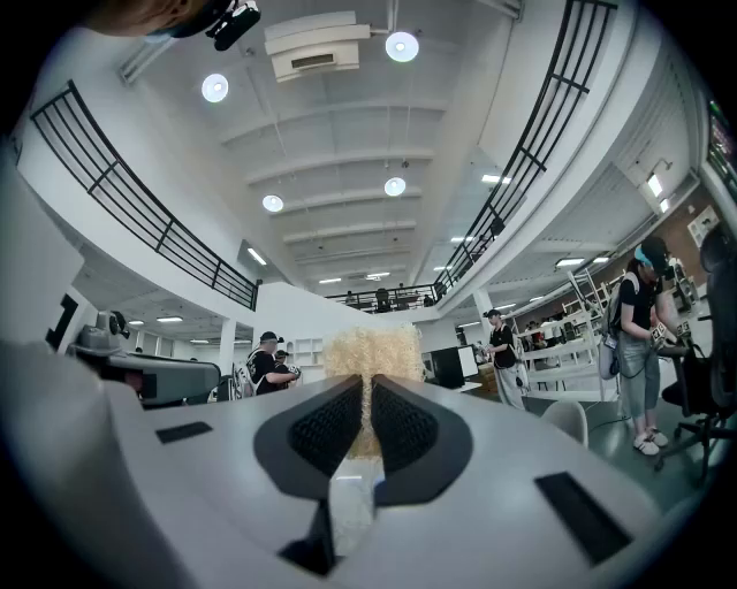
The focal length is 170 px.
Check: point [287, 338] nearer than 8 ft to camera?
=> no
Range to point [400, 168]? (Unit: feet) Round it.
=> 14
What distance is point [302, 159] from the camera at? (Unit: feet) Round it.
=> 12
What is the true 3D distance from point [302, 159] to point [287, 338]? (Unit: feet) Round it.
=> 14
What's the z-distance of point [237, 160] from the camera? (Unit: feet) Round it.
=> 10
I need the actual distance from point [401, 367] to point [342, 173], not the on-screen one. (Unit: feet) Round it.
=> 17
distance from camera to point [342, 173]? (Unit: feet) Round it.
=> 13
